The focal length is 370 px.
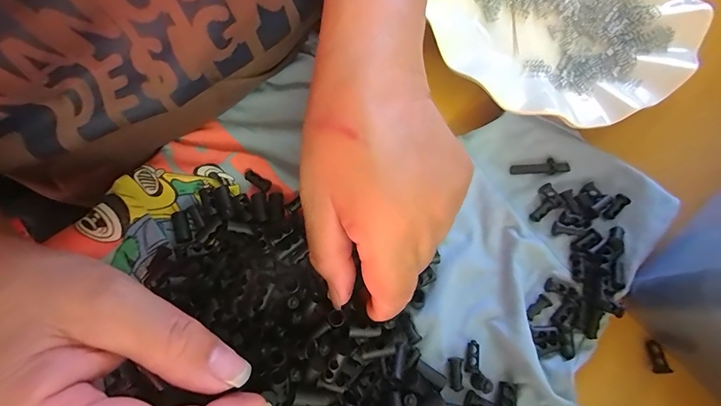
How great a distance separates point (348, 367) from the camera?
7.84 inches

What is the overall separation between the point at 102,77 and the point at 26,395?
14.6cm

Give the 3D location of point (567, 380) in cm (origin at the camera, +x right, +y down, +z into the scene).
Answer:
(10.7, 9.2, 19.3)

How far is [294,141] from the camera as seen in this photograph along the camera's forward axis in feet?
0.802

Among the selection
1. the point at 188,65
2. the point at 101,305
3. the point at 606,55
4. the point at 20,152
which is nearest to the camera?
the point at 101,305

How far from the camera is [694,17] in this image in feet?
0.801

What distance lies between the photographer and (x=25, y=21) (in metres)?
0.151

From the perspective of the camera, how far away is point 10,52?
0.156 m

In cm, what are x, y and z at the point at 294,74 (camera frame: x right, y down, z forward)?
(-4.5, -8.8, 25.5)

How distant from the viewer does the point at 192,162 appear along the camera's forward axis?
0.766 feet

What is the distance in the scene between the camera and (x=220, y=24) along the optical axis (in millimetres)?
175

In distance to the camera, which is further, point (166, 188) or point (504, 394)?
point (166, 188)

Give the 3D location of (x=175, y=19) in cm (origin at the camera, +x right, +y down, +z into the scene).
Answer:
(-8.5, -8.4, 17.2)

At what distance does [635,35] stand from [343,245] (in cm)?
25.0

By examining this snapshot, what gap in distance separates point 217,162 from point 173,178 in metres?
0.029

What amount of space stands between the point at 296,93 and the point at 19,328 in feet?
0.611

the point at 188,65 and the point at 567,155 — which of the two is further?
the point at 567,155

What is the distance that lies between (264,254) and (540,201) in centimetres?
17.1

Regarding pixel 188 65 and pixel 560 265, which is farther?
pixel 560 265

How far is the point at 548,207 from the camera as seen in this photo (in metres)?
0.225

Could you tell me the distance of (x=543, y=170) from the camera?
0.236 m

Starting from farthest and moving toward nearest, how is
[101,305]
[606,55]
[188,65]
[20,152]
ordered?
[606,55], [20,152], [188,65], [101,305]

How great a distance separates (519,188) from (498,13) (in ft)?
0.428
